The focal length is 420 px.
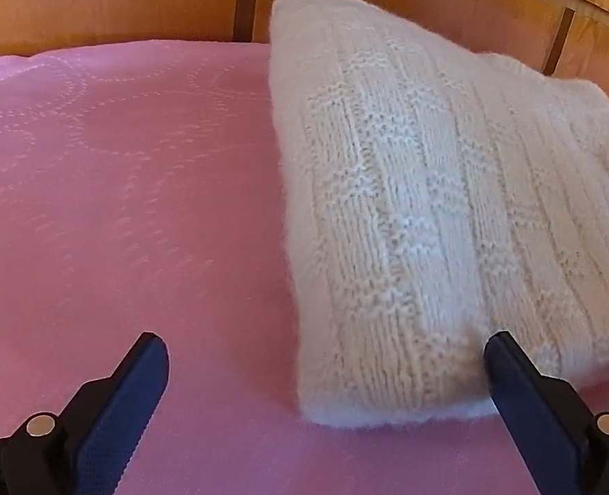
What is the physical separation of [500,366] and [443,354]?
0.02 m

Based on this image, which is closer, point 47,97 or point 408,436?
point 408,436

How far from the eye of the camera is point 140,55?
0.33 meters

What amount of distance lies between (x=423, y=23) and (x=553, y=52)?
0.658 ft

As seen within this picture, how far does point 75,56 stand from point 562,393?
419mm

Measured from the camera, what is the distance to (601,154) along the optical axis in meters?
0.18

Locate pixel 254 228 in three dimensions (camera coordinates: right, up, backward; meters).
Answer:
(-0.023, 0.009, -0.196)

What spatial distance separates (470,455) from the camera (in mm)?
129

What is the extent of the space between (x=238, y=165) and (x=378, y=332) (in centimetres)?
14.7

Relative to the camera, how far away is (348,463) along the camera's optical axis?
12.6 centimetres

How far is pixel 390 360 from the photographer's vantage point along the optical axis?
0.359 ft

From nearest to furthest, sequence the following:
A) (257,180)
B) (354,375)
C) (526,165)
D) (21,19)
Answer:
(354,375) < (526,165) < (257,180) < (21,19)

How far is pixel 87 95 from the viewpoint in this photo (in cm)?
26.8

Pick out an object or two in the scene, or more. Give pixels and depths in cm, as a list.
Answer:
- pink quilted bedspread (3, 205): 18.2 cm
- cream ribbed knitted garment (437, 213): 13.5 cm

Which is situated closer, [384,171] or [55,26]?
[384,171]

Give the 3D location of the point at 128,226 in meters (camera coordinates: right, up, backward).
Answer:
(-0.082, 0.009, -0.186)

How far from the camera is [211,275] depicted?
17.4 cm

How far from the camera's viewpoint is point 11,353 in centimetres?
13.2
